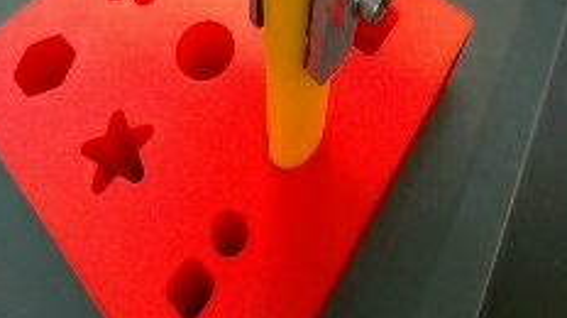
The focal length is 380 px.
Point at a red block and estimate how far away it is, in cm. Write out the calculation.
Location: (147, 165)
Endpoints: (5, 26), (361, 237)
Span in the image = √((361 − 5)² + (237 − 26)²) = 414 px
Actual span ≈ 23.4 cm
Depth = focal length × actual span / span in the image = 380 × 23.4 / 414 = 21.5 cm
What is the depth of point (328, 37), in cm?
12.9
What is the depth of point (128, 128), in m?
0.209
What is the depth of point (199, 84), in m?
0.219
